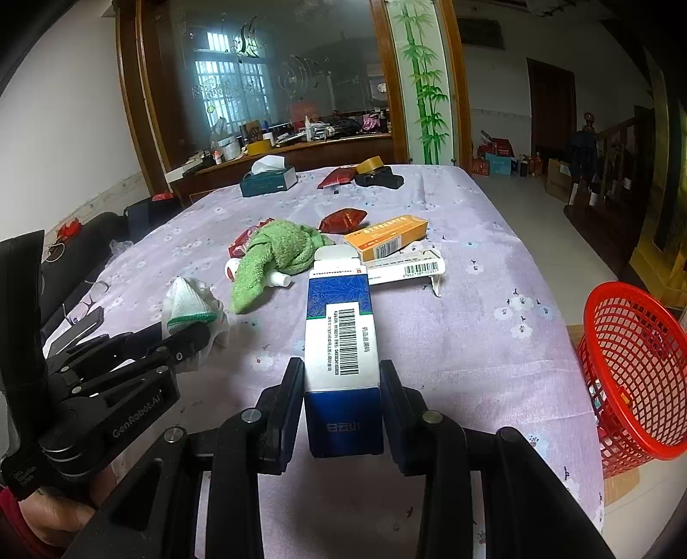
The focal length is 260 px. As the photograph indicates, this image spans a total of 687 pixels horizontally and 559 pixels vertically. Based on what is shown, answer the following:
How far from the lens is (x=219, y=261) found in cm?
39.6

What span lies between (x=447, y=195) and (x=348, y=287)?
432 mm

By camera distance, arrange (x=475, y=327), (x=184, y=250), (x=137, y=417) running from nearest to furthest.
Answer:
(x=137, y=417) → (x=475, y=327) → (x=184, y=250)

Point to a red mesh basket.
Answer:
(631,370)

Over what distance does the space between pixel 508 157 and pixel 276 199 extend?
4.095 m

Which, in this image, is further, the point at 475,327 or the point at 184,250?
the point at 184,250

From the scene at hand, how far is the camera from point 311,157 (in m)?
0.923

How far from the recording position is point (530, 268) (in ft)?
0.813

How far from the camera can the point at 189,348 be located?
14.9 cm

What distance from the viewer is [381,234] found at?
1.032 feet

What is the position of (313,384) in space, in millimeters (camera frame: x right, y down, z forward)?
(-11, 37, 109)

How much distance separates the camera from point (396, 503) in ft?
0.369

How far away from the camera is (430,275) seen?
240mm

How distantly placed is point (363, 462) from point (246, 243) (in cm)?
33.6

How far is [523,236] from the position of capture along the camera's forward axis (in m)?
1.728

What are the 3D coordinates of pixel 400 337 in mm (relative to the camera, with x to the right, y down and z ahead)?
(52, 33, 216)

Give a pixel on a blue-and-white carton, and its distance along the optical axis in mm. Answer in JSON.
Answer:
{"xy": [342, 327], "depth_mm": 128}

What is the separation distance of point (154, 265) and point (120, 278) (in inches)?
4.57
